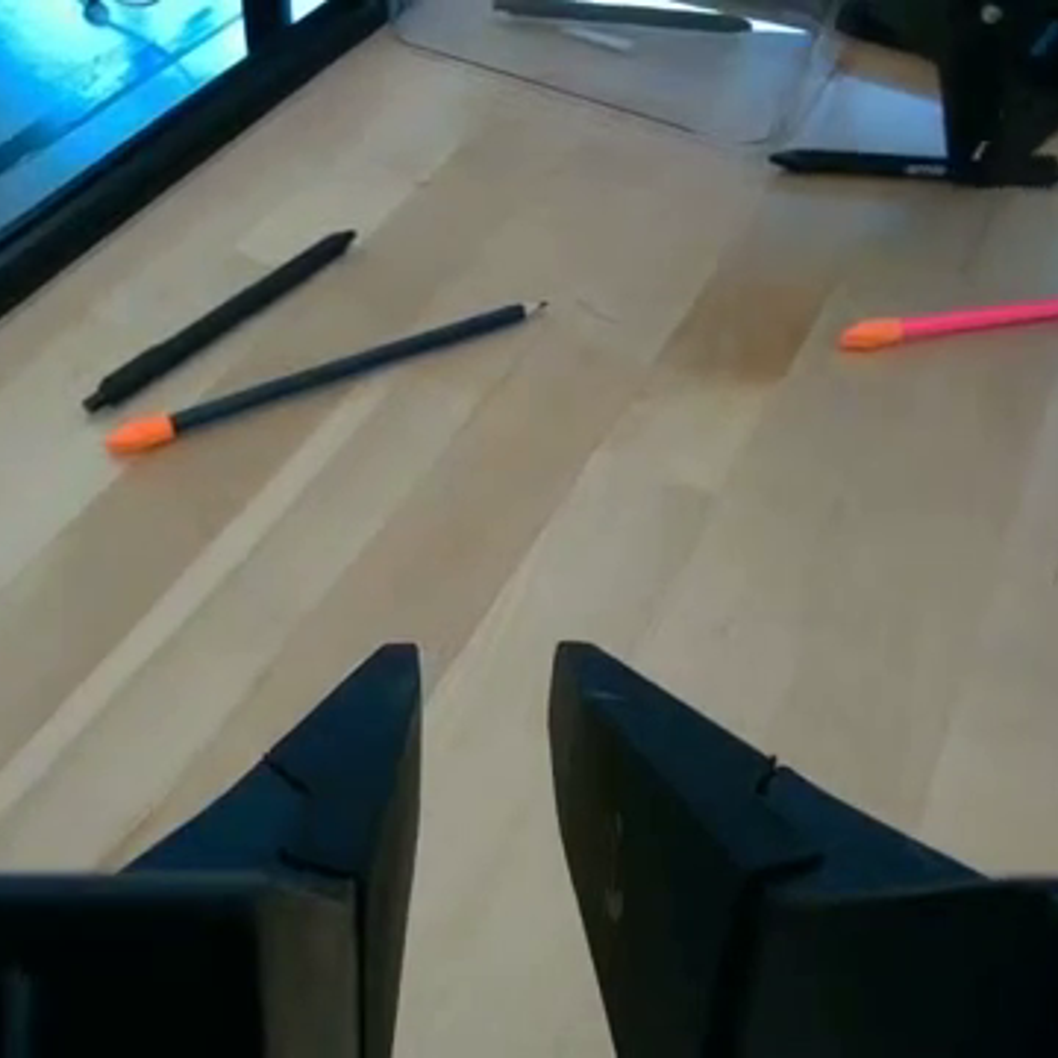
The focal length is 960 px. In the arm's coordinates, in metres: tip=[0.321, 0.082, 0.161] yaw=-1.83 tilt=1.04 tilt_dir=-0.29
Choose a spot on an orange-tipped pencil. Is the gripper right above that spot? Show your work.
Orange-tipped pencil: at (330, 371)
Spot straight below the gripper: (406, 1037)
Error right in the picture ≈ -0.030 m
Error up in the picture ≈ 0.233 m
Picture right, in the arm's axes = (cos(yaw), sin(yaw)) = (cos(-1.83), sin(-1.83)) = (-0.256, -0.967)
Picture up, in the arm's axes = (-sin(yaw), cos(yaw)) = (0.967, -0.256)
Move = error right × picture right + error up × picture up = -0.030 × (-0.256, -0.967) + 0.233 × (0.967, -0.256) = (0.233, -0.031) m
New position = tip + move = (0.321, 0.082) + (0.233, -0.031) = (0.554, 0.051) m
Length of the move = √(0.233² + (-0.031)²) = 0.235 m
Lined up (within 0.02 m)? 0.235 ≥ 0.02, so no
